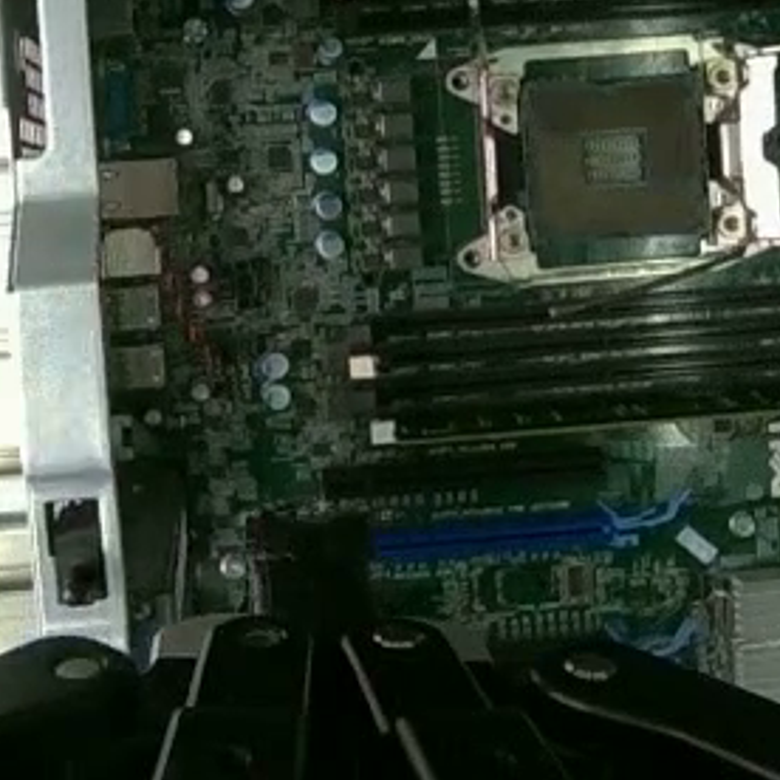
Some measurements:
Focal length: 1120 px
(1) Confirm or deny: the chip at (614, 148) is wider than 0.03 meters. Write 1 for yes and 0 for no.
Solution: 1
